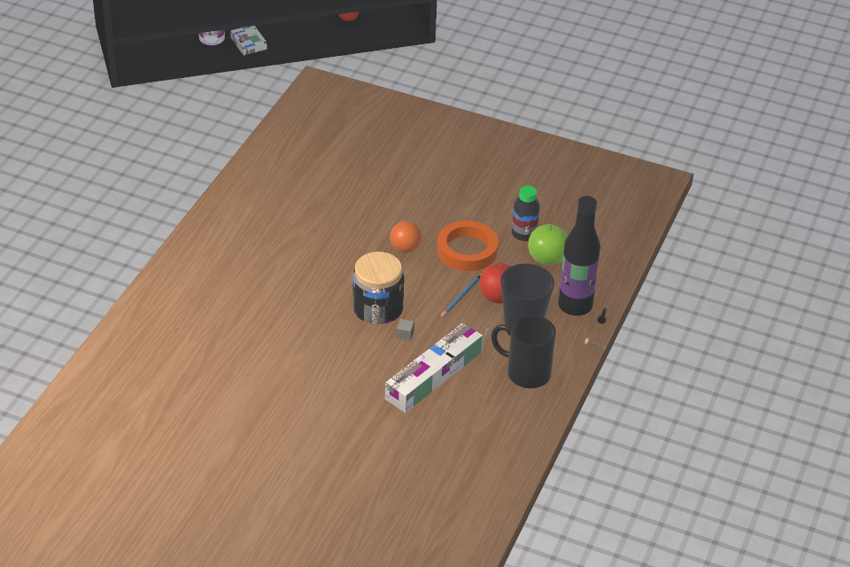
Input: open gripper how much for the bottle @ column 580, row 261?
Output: 6 centimeters
